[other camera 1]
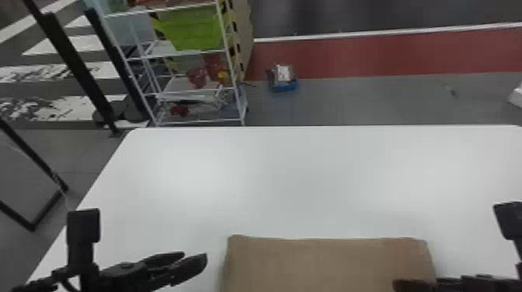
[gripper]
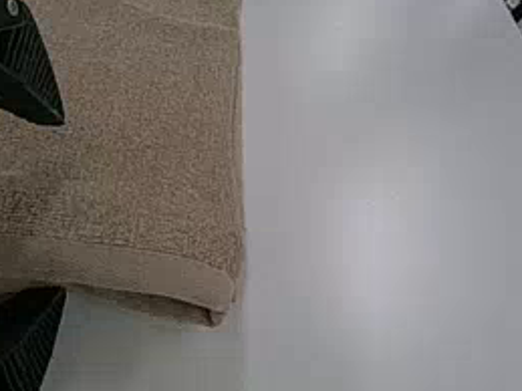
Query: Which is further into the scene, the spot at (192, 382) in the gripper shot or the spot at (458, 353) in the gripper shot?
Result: the spot at (458, 353) in the gripper shot
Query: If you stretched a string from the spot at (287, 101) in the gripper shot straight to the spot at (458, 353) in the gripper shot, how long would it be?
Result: about 7.5 in
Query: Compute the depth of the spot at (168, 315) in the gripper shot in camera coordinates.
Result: about 7.5 in
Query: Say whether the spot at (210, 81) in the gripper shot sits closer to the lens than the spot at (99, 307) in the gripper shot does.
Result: no
